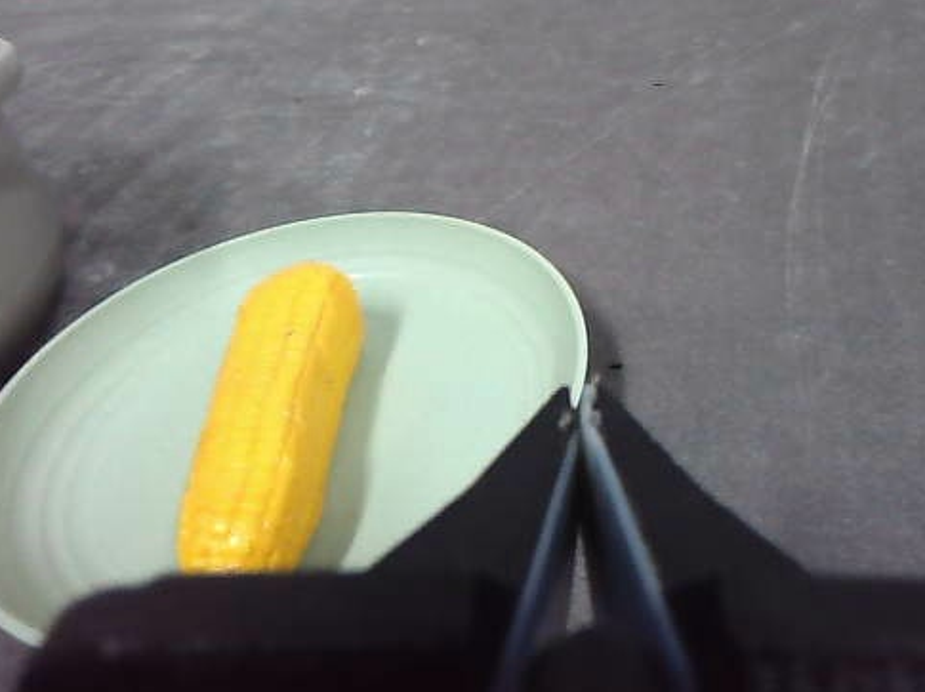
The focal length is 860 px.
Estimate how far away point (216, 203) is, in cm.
44.8
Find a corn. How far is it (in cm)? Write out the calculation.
Pixel: (254, 496)
Edge pixels: (210, 406), (334, 437)
Apparent size = √((334 - 210)² + (437 - 406)²) = 128 px
True size ≈ 3.7 cm
Depth = focal length · true size / apparent size = 860 · 3.7 / 128 = 24.9 cm
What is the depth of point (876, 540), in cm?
24.4
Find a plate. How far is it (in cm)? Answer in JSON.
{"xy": [77, 458], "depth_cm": 29.2}
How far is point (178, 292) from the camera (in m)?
0.35
